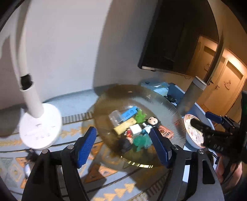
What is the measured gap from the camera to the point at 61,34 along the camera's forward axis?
0.522 feet

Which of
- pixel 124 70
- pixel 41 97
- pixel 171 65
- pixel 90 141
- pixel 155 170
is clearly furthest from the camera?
pixel 124 70

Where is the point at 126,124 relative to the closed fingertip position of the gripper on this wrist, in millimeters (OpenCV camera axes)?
(12, 27, 140)

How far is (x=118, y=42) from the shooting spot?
0.848 feet

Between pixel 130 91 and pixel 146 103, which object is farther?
pixel 146 103

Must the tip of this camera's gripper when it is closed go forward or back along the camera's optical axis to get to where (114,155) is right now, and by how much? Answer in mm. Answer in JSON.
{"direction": "forward", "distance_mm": 80}

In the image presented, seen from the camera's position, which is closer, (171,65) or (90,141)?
(90,141)

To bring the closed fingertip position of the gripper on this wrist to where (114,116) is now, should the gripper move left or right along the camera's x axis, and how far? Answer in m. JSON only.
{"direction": "left", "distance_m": 0.023}

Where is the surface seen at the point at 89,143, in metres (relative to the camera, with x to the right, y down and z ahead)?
(-0.033, 0.040, 0.084)

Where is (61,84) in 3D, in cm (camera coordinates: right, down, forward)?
(-19.8, -6.0, 26.0)

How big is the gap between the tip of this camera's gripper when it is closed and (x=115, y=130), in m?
0.126

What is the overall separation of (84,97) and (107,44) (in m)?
0.196

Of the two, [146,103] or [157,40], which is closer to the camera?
[157,40]

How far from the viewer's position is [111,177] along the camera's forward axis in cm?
16.6

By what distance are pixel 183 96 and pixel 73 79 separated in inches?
18.00

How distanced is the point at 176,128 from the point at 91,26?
39.6 cm

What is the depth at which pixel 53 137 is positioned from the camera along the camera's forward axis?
17.8cm

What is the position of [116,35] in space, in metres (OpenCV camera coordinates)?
(-0.017, -0.209, 0.237)

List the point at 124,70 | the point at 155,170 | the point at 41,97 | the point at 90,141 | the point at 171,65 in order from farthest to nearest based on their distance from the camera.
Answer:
the point at 124,70 → the point at 171,65 → the point at 41,97 → the point at 155,170 → the point at 90,141

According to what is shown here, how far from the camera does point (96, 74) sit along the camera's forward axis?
304 mm

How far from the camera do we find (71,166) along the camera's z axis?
0.161ft

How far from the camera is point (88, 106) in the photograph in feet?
0.995

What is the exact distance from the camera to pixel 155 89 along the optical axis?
0.391m

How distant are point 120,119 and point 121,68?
0.617 feet

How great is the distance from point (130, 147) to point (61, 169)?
0.175m

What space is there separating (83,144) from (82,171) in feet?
0.496

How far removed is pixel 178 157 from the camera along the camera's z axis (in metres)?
0.057
